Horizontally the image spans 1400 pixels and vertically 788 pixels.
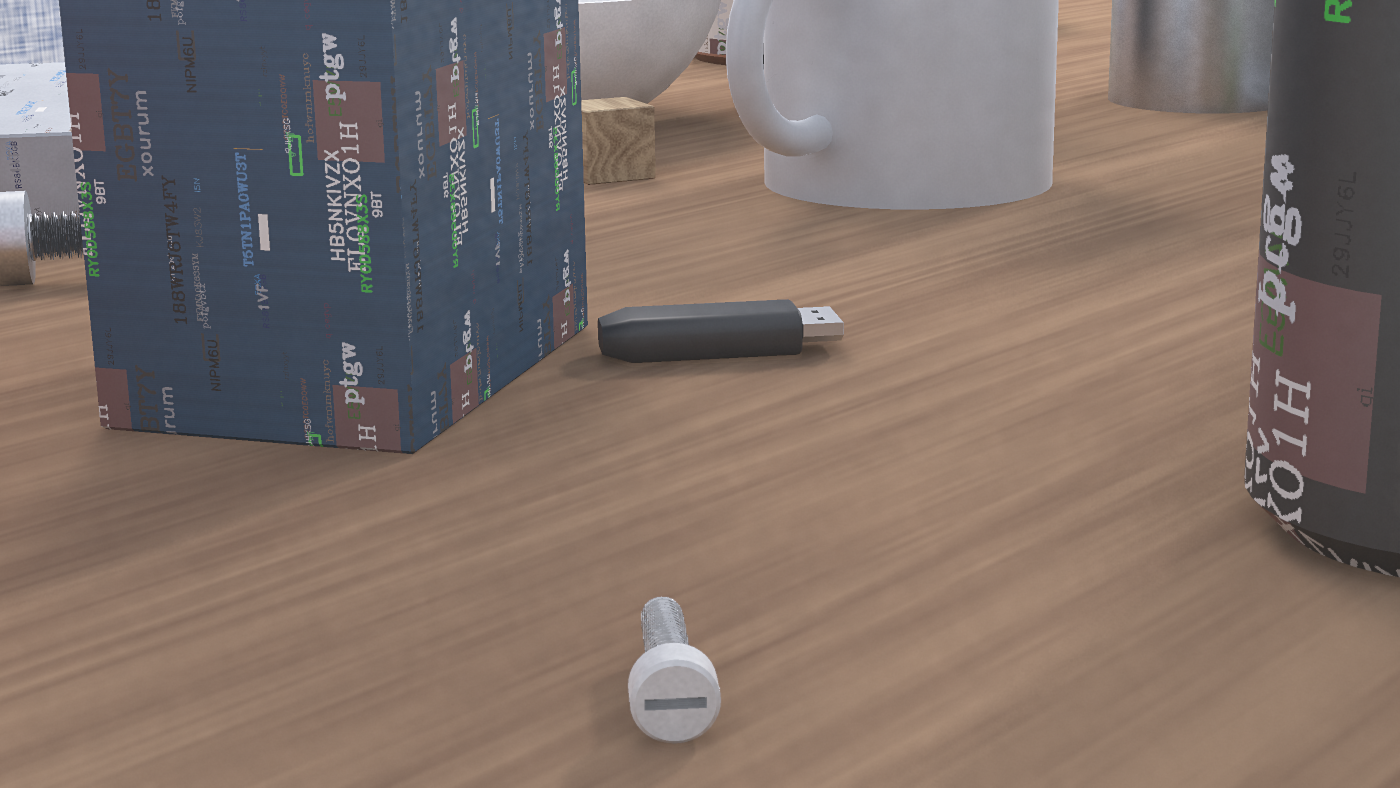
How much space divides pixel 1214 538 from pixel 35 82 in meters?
0.444

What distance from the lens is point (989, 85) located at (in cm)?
57.9

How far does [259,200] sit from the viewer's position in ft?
1.213

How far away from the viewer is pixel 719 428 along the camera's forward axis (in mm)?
389

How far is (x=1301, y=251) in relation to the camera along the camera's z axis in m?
0.308

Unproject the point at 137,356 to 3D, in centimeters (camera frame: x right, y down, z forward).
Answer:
(-10.4, -0.7, 38.6)

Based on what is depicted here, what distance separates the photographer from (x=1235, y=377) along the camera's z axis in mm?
417

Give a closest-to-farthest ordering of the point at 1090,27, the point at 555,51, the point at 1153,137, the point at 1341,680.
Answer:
the point at 1341,680, the point at 555,51, the point at 1153,137, the point at 1090,27

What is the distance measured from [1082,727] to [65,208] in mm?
375

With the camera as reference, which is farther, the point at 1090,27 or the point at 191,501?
the point at 1090,27

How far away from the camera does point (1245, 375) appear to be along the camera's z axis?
1.373 feet

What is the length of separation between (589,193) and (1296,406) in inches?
12.99

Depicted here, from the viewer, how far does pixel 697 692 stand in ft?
0.850

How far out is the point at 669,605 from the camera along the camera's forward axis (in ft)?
0.929

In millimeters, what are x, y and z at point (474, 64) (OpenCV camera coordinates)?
(-42, -62, 389)

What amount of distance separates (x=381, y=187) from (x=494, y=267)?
4.7cm

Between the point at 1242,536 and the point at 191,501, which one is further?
the point at 191,501

